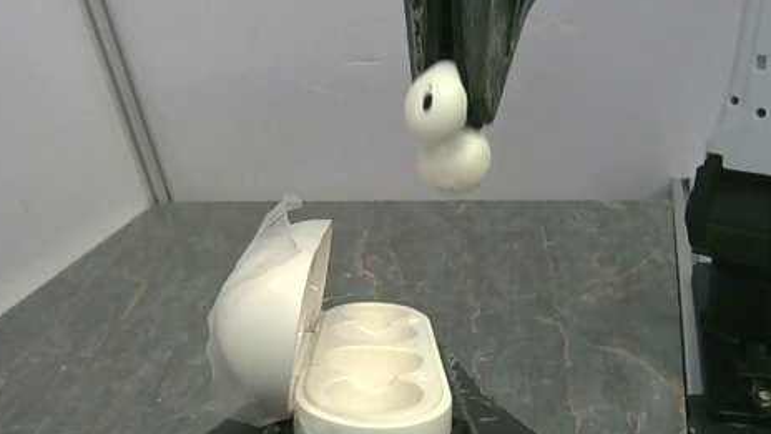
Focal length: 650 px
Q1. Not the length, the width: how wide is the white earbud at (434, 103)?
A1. Around 1.2 centimetres, I'd say.

